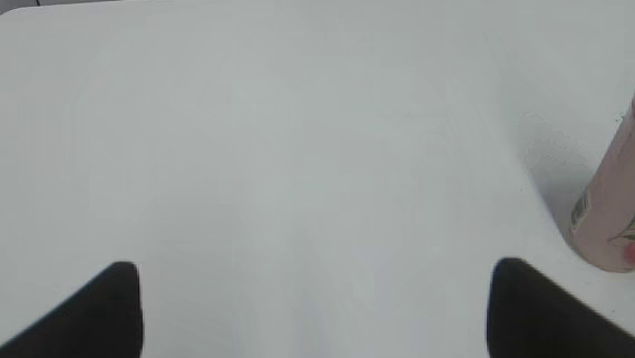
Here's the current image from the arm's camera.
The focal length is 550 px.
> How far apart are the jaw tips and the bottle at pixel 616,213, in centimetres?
approximately 32.8 cm
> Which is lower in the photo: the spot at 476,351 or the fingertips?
the spot at 476,351
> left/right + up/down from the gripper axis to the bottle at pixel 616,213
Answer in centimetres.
right 20.7 cm, down 10.4 cm
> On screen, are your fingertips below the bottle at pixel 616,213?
yes
